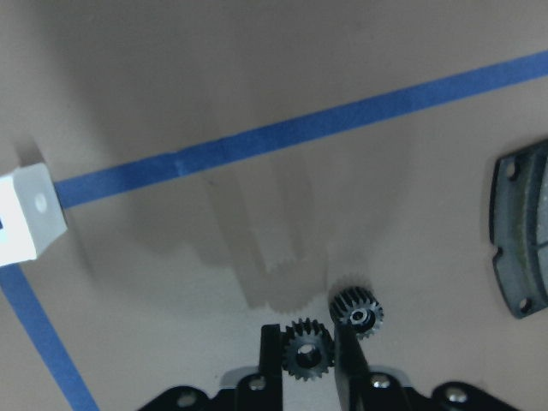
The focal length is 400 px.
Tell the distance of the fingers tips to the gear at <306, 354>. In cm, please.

0.2 cm

